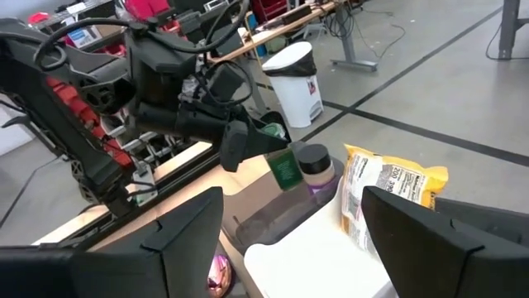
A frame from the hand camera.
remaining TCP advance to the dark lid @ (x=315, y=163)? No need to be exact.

~24 cm

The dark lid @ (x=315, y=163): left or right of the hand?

Right

